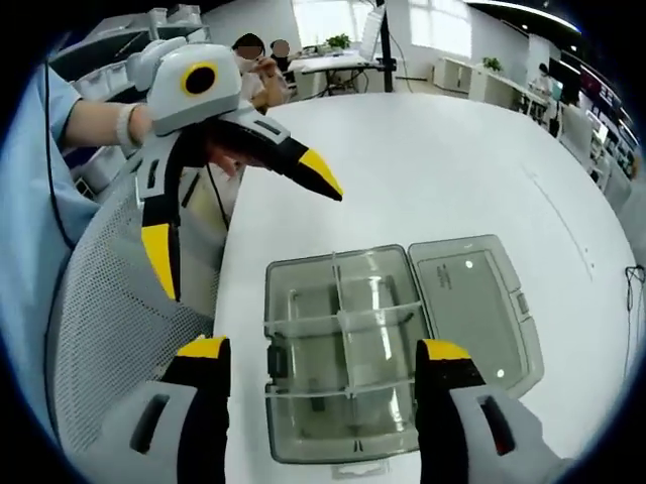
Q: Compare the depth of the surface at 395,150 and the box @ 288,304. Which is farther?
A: the surface at 395,150
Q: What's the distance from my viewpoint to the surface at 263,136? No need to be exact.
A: approximately 14 cm
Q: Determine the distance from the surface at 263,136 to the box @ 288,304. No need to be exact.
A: approximately 15 cm
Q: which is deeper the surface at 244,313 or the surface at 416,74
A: the surface at 416,74
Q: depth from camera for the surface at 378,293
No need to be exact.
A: approximately 19 cm
